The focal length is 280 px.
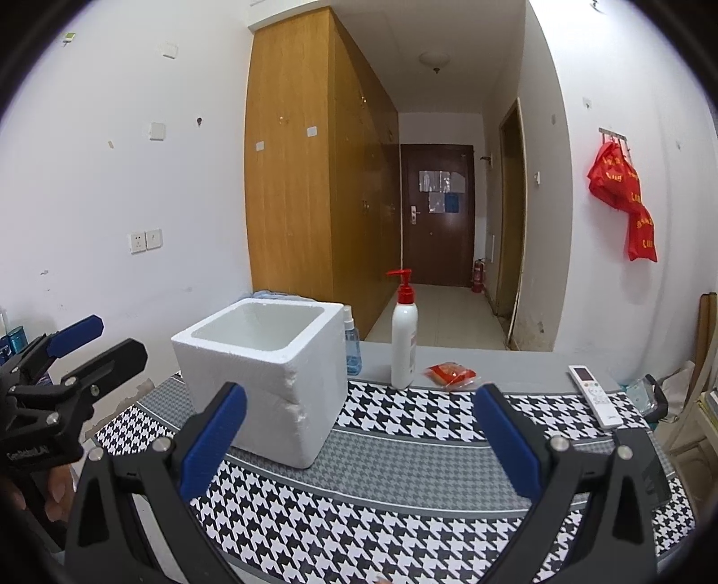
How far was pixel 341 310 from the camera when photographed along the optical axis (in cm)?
37.7

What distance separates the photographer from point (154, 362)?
3.323 feet

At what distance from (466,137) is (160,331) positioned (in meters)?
4.009

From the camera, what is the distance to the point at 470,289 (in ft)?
12.074

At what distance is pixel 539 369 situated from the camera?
0.462 m

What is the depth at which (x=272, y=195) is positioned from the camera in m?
1.495

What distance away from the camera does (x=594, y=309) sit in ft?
3.425

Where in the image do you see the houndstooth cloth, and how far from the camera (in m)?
[404,503], 0.241 m

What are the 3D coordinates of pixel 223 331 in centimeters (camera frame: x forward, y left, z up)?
(36.1, 19.5, -3.7)

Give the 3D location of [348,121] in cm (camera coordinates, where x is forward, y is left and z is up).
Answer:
(153.4, 7.6, 122.0)

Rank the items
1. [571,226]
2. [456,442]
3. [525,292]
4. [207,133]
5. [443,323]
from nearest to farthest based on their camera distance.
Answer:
[456,442] → [571,226] → [207,133] → [525,292] → [443,323]

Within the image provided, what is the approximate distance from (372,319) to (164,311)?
71.11 inches

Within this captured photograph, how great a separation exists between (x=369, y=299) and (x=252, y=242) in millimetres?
1121

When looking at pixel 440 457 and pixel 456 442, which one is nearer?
pixel 440 457

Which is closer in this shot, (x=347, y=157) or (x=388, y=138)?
(x=347, y=157)

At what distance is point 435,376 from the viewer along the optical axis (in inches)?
18.38

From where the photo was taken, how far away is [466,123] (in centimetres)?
302.5

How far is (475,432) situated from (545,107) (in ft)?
5.745
